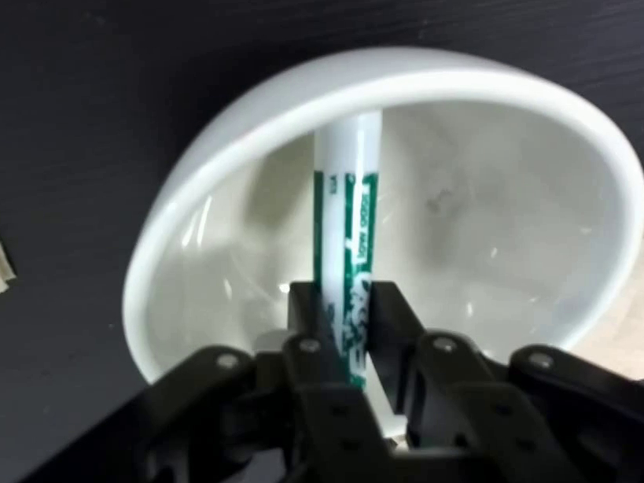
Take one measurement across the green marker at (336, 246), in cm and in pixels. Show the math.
Physical size ≈ 1.5 cm
Endpoints: (314, 245), (372, 248)
Apparent size = √((372 - 314)² + (248 - 245)²) = 58 px
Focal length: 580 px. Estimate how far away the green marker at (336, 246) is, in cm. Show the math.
Depth = focal length · physical size / apparent size = 580 · 1.5 / 58 = 15.0 cm
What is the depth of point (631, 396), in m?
0.108
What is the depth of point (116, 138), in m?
0.172
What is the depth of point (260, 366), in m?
0.128
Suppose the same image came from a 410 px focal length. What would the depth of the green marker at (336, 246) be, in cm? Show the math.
Depth = focal length · physical size / apparent size = 410 · 1.5 / 58 = 10.6 cm
